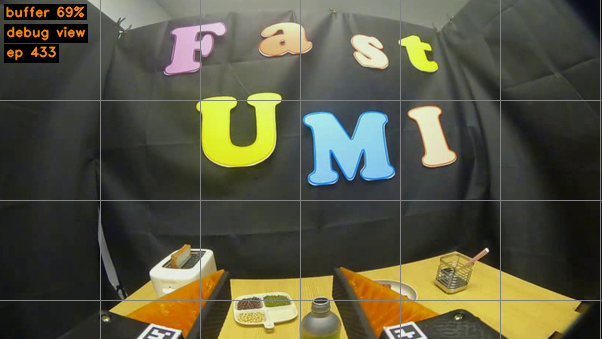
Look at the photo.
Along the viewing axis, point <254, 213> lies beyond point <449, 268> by 26.1 cm.
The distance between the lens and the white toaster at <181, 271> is 43.8 cm.
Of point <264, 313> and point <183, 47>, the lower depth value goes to point <264, 313>.
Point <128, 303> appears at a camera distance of 45.0 cm.
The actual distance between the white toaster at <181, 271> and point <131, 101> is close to 80.3 cm.
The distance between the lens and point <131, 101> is 78.4 cm.
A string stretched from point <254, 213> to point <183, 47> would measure 88.4 cm.
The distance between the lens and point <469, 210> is 83.7 cm.
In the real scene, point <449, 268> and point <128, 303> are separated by 91.1 cm, point to point.
